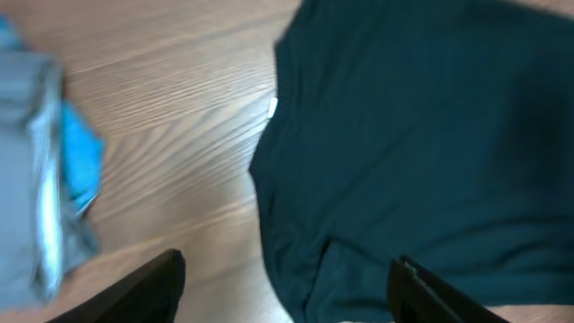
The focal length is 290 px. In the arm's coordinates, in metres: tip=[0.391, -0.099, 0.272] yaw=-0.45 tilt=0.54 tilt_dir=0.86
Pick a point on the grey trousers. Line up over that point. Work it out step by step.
Grey trousers: at (26, 187)
Where the gripper would land: (252, 203)
Gap right in the image: about -0.211 m
Gap up in the image: about 0.018 m
Image right, in the arm's axes = (cos(yaw), sin(yaw)) = (cos(-0.45), sin(-0.45)) = (0.900, -0.435)
Image up, in the arm's axes = (-sin(yaw), cos(yaw)) = (0.435, 0.900)
Move = gap right * image right + gap up * image up = -0.211 * (0.900, -0.435) + 0.018 * (0.435, 0.900) = (-0.182, 0.108) m
New position = tip + move = (0.391, -0.099) + (-0.182, 0.108) = (0.209, 0.009) m
Distance to move = sqrt((-0.182)^2 + 0.108^2) = 0.212 m
Already lined up (within 0.02 m)? 0.212 >= 0.02, so no
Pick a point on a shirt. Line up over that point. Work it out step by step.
Shirt: at (421, 135)
Where the gripper would land: (252, 203)
Gap right in the image: about 0.235 m
Gap up in the image: about 0.096 m
Image right, in the arm's axes = (cos(yaw), sin(yaw)) = (cos(-0.45), sin(-0.45)) = (0.900, -0.435)
Image up, in the arm's axes = (-sin(yaw), cos(yaw)) = (0.435, 0.900)
Move = gap right * image right + gap up * image up = 0.235 * (0.900, -0.435) + 0.096 * (0.435, 0.900) = (0.253, -0.016) m
New position = tip + move = (0.391, -0.099) + (0.253, -0.016) = (0.644, -0.115) m
Distance to move = sqrt(0.253^2 + (-0.016)^2) = 0.254 m
Already lined up (within 0.02 m)? 0.254 >= 0.02, so no
